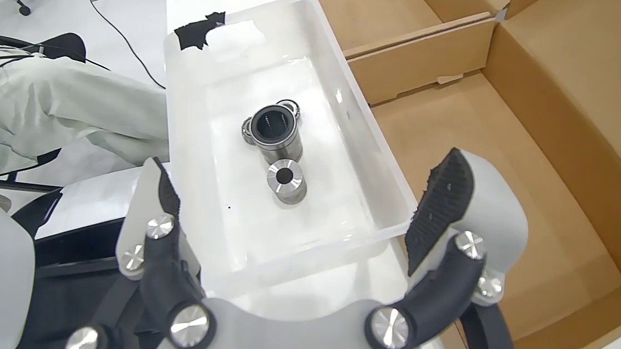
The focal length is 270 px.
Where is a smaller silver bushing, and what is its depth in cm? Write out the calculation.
Pixel: (286, 185)
Endpoints: (270, 187), (304, 176)
Span in pixels = √((304 − 270)² + (187 − 176)²) = 36 px
Actual span ≈ 3.7 cm
Distance = focal length × actual span ÷ span in pixels = 270 × 3.7 ÷ 36 = 27.8 cm
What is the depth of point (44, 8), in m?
1.617
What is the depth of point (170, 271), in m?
0.073
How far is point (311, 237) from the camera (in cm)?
29.6
